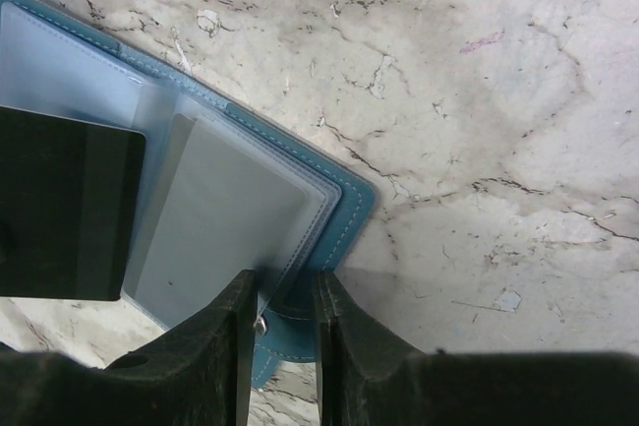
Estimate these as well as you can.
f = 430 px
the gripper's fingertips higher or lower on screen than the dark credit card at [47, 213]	Lower.
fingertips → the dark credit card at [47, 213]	9.1 centimeters.
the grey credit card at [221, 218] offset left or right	2.3 centimeters to the left.
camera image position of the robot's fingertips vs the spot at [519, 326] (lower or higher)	Higher.
